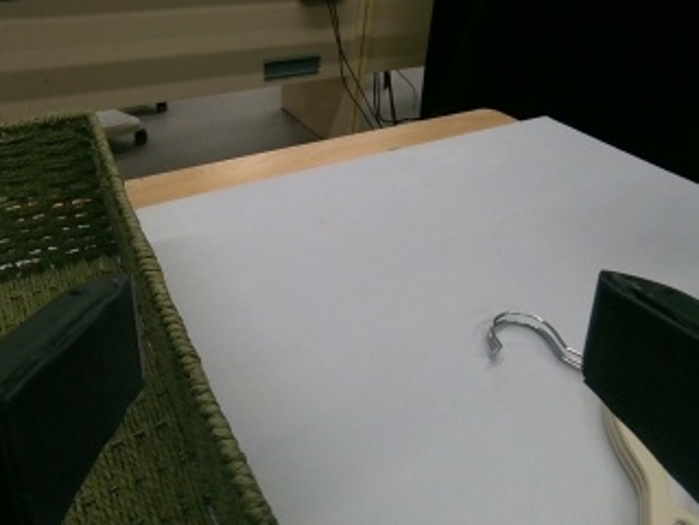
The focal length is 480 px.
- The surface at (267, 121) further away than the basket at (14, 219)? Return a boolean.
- true
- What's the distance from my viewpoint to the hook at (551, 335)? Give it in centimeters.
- 36.3 cm
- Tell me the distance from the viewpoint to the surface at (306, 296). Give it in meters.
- 0.368 m
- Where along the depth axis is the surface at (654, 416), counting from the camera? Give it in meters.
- 0.084 m
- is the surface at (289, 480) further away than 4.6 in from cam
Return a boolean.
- true
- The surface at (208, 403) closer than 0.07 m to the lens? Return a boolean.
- false
